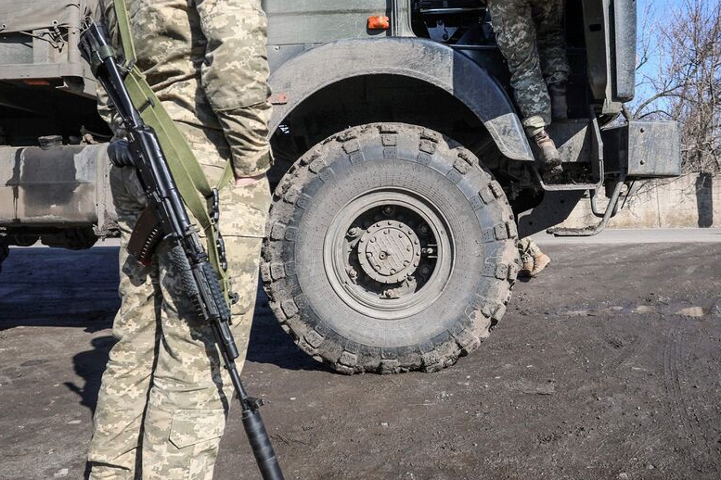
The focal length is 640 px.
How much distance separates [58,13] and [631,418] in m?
3.37

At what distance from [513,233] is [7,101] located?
9.78ft

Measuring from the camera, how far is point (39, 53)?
3383 millimetres

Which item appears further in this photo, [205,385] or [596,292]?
[596,292]

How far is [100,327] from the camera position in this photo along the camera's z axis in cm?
481

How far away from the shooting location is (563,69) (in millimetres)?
3195

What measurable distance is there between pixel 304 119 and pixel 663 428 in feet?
7.98

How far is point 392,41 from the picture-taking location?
10.3 feet

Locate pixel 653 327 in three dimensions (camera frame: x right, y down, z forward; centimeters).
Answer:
(189, 55, 408)

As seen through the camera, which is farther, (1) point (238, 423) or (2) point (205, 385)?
(1) point (238, 423)

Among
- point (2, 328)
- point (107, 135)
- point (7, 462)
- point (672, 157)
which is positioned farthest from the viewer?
point (2, 328)

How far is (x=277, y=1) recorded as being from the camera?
336 centimetres

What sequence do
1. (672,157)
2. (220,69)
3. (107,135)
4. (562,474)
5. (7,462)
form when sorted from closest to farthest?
(220,69) < (562,474) < (7,462) < (672,157) < (107,135)

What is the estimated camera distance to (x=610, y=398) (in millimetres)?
2810

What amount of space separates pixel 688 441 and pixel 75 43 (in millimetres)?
3363

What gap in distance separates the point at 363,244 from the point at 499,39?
1246 mm

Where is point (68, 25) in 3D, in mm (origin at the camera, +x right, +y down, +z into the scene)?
(-1522, -1131, 3374)

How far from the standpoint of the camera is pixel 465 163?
3154 mm

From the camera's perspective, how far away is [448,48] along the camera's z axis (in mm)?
3114

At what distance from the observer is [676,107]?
55.8ft

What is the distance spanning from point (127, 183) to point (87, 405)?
5.51 ft

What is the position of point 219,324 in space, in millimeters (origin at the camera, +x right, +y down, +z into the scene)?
(-367, 217, 1745)

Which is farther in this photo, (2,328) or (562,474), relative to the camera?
(2,328)
